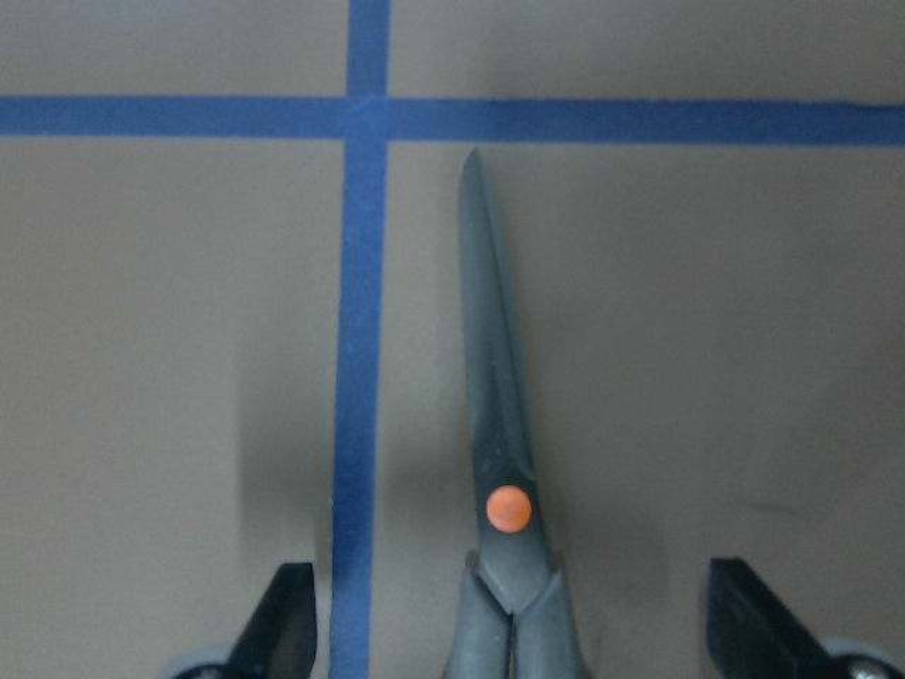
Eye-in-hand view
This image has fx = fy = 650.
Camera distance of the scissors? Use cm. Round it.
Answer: about 15 cm
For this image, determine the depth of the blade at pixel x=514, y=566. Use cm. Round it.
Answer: about 15 cm
